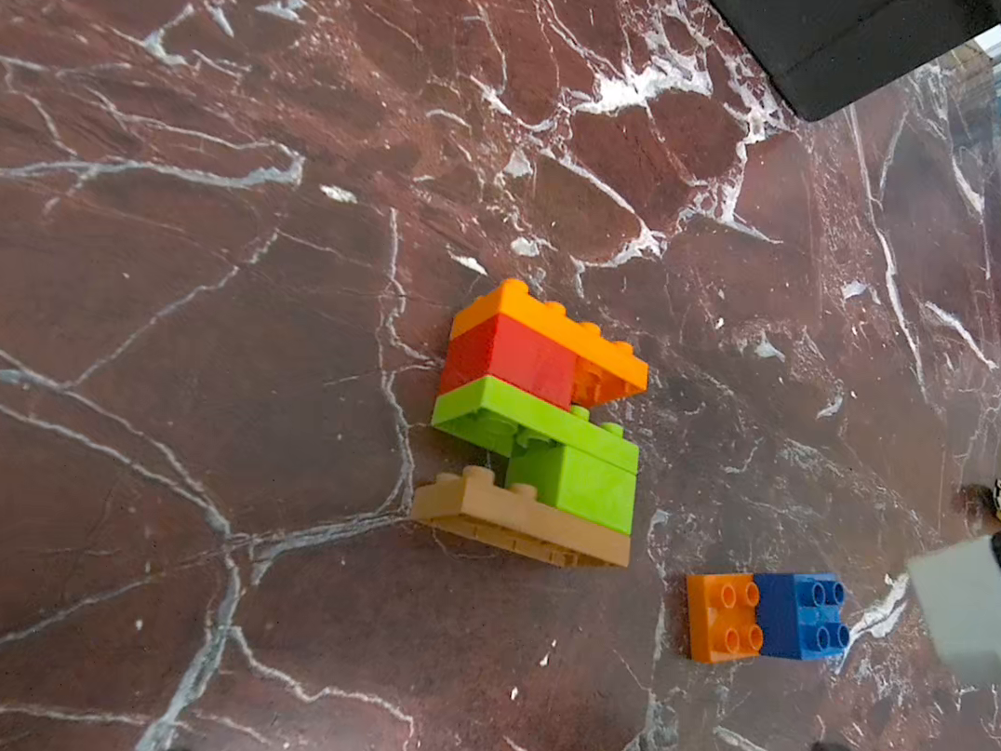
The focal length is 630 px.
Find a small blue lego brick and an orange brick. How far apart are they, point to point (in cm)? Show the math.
Small blue lego brick: pixel (801, 597), depth ≈ 25.5 cm
Orange brick: pixel (720, 594), depth ≈ 25.0 cm
Gap in the image plane ≈ 3.5 cm
Depth gap = 25.5 - 25.0 = 0.5 cm
Distance = √(gap in the image plane² + depth gap²) = √(3.5² + 0.5²) = 3.5 cm
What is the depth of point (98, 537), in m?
0.15
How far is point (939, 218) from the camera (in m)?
0.50
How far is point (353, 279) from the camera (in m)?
0.20
